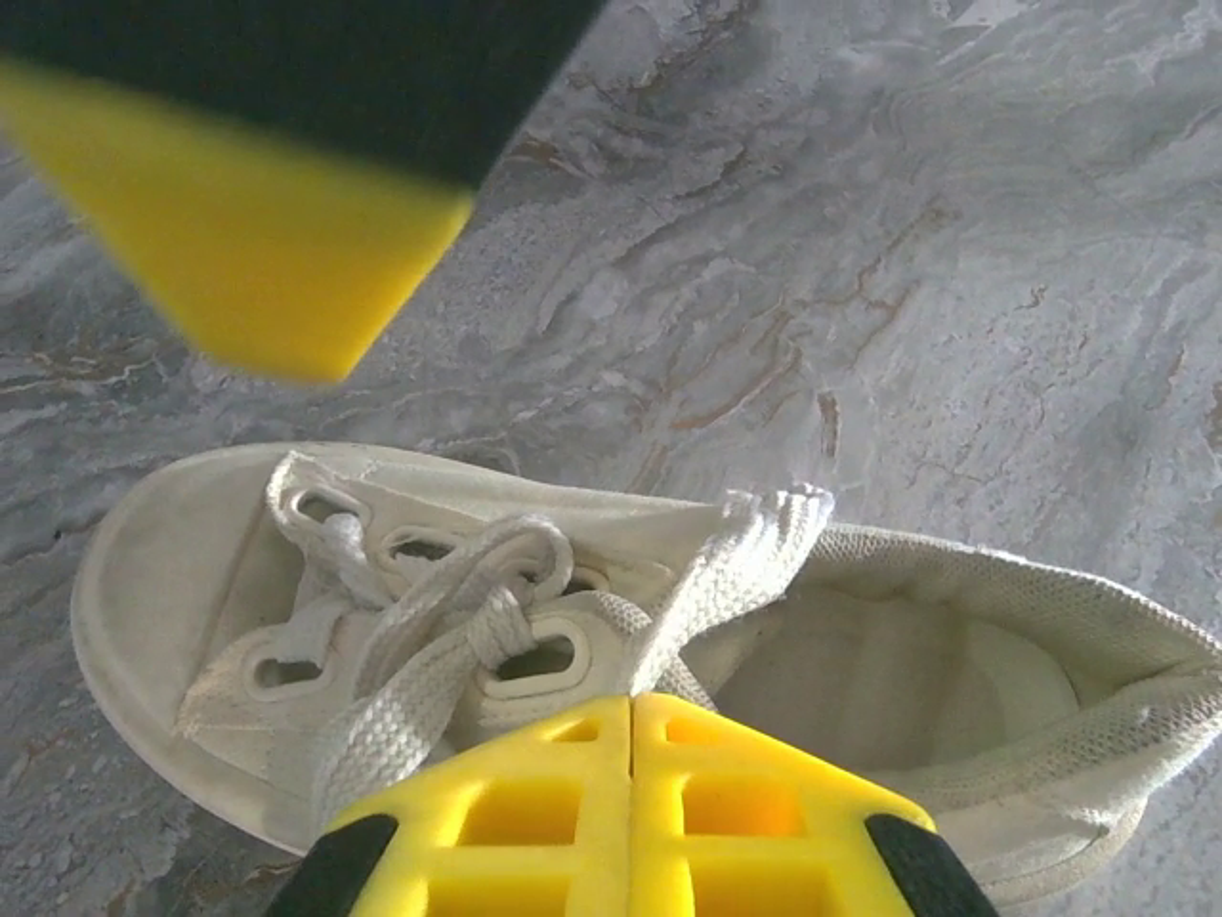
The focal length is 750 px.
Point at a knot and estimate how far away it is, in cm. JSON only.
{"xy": [499, 635], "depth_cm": 12.9}
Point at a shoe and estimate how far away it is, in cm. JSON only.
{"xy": [308, 619], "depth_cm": 15.9}
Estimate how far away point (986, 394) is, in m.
0.239
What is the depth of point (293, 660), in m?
0.159
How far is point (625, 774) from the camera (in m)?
0.070
